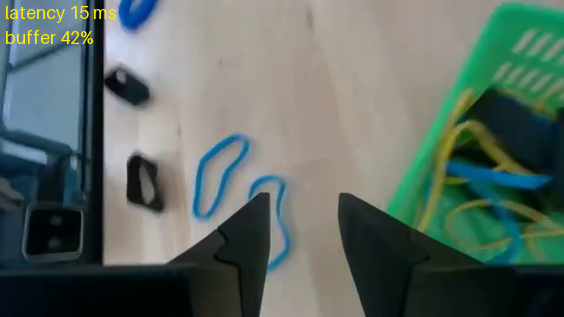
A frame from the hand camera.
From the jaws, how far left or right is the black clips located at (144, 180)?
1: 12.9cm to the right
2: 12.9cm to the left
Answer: 2
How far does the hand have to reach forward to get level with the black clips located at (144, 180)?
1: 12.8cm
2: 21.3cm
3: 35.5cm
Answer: 1
